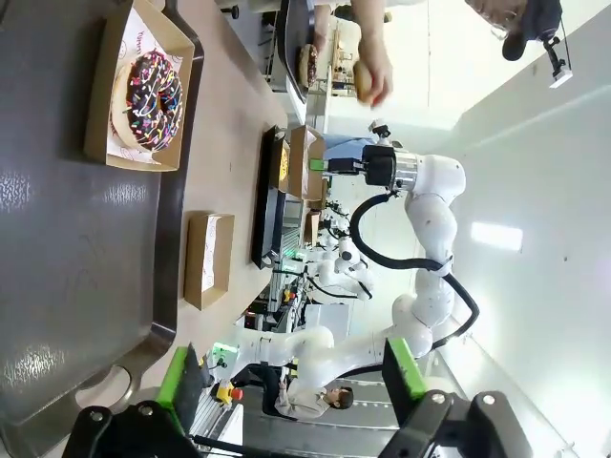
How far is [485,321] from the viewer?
290.3 centimetres

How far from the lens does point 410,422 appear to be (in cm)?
8.3

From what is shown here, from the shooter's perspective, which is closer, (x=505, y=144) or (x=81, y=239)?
(x=81, y=239)

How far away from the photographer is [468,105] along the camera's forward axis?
12.900ft

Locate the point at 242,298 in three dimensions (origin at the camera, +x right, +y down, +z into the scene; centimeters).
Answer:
(-14.8, 16.3, 89.2)

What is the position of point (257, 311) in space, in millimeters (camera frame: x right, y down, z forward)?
(-352, 633, 2841)

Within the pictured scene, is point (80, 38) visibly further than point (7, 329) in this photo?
Yes

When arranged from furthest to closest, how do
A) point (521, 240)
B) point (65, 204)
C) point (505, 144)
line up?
point (505, 144), point (521, 240), point (65, 204)

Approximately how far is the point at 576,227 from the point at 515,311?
3.136 ft

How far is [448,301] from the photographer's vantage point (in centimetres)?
72.8

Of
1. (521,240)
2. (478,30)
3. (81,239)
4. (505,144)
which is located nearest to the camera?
(81,239)

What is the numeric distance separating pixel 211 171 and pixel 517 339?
8.939ft

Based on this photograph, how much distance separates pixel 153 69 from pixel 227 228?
0.39m

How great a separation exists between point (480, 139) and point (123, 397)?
390.0 centimetres

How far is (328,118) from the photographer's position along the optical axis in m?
4.41

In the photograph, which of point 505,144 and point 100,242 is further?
point 505,144

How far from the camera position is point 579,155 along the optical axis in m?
1.71

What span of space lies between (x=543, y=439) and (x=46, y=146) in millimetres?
2690

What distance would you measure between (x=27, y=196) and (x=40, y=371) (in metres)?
0.14

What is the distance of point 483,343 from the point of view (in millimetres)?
2873

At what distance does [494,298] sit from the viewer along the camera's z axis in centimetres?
281.5

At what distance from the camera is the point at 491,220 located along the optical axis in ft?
9.91

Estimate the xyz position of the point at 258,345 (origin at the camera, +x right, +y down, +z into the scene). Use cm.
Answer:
(-13.6, 36.4, 110.3)
